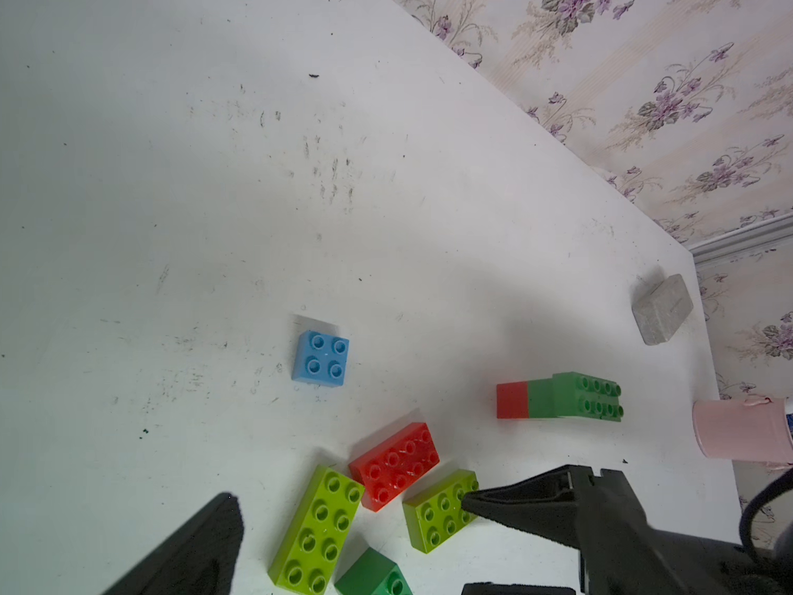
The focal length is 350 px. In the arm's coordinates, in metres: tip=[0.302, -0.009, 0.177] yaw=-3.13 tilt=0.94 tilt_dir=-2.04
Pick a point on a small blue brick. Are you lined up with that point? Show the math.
Small blue brick: pixel (321, 356)
Where the gripper would land, going straight down: (275, 467)
Offset right in the picture ≈ 0.018 m
Offset up in the picture ≈ 0.067 m
Picture right, in the arm's axes = (cos(yaw), sin(yaw)) = (cos(-3.13), sin(-3.13)) = (-1.000, -0.012)
Picture up, in the arm's axes = (-sin(yaw), cos(yaw)) = (0.012, -1.000)
Move = offset right × picture right + offset up × picture up = 0.018 × (-1.000, -0.012) + 0.067 × (0.012, -1.000) = (-0.017, -0.067) m
Goal = tip + move = (0.302, -0.009) + (-0.017, -0.067) = (0.285, -0.076) m
Length of the move = √((-0.017)² + (-0.067)²) = 0.069 m
Lined up (within 0.02 m)? 0.069 ≥ 0.02, so no
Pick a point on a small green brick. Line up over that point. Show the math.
Small green brick: pixel (303, 564)
Where the gripper would land, going straight down: (275, 467)
Offset right in the picture ≈ 0.018 m
Offset up in the picture ≈ -0.050 m
Picture right, in the arm's axes = (cos(yaw), sin(yaw)) = (cos(-3.13), sin(-3.13)) = (-1.000, -0.012)
Picture up, in the arm's axes = (-sin(yaw), cos(yaw)) = (0.012, -1.000)
Move = offset right × picture right + offset up × picture up = 0.018 × (-1.000, -0.012) + (-0.050) × (0.012, -1.000) = (-0.019, 0.050) m
Goal = tip + move = (0.302, -0.009) + (-0.019, 0.050) = (0.283, 0.041) m
Length of the move = √((-0.019)² + 0.050²) = 0.053 m
Lined up to begin with (within 0.02 m)? 0.053 ≥ 0.02, so no
